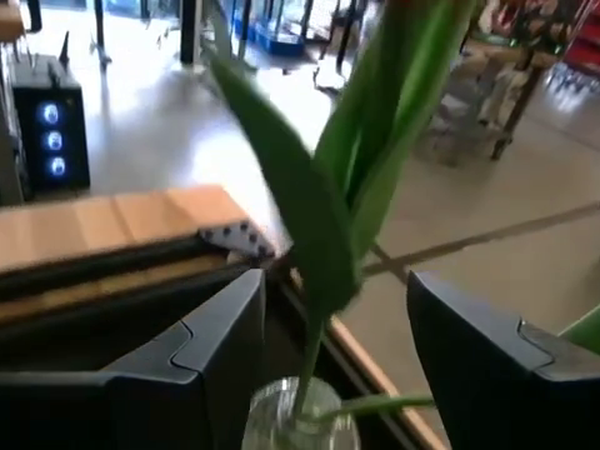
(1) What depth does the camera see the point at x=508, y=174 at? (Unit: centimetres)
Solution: Estimated at 295.1 centimetres.
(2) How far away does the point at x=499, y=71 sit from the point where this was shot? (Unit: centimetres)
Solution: Maybe 260.2 centimetres.
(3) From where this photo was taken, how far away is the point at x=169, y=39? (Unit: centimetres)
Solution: Roughly 358.8 centimetres from the viewpoint.
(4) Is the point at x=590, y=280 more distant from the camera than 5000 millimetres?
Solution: No
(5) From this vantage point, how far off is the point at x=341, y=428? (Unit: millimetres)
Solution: About 204 millimetres.
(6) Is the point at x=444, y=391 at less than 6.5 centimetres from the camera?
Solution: No
